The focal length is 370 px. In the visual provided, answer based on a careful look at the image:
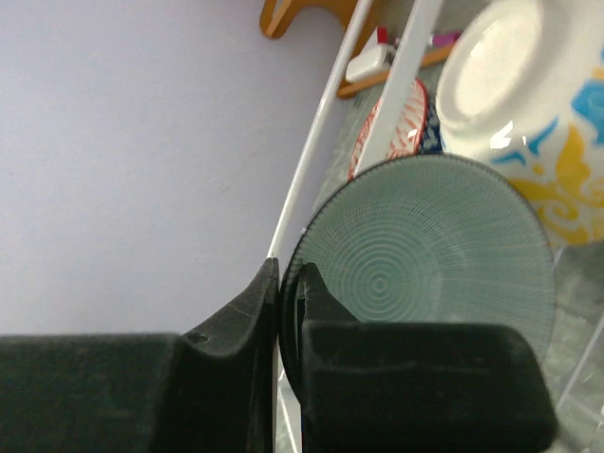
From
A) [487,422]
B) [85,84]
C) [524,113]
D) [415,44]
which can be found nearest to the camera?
[487,422]

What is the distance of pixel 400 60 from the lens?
0.201 meters

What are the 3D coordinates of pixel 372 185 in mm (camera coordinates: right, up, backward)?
(31, 18, -162)

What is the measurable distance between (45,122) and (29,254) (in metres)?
0.207

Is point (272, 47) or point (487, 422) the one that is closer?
point (487, 422)

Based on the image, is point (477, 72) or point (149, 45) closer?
point (477, 72)

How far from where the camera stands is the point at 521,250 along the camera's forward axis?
15.3 centimetres

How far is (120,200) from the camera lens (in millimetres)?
599

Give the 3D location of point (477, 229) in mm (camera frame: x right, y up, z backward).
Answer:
(77, -1, -161)

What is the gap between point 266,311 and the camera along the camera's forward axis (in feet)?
0.308

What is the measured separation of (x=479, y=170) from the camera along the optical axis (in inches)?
5.83

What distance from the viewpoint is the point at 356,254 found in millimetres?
170

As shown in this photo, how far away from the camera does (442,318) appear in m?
0.174

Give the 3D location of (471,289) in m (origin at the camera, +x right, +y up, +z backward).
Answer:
(0.078, -0.029, -0.170)

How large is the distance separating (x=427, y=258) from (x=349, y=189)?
0.171 feet

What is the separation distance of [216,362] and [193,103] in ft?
1.981

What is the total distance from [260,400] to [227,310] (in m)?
0.029

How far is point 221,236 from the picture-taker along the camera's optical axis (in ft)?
2.126

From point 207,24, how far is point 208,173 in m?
0.227

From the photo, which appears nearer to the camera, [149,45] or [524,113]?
[524,113]

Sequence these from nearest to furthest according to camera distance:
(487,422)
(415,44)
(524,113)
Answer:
1. (487,422)
2. (524,113)
3. (415,44)

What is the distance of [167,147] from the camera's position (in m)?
0.596

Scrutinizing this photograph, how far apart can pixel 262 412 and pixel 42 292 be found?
673mm
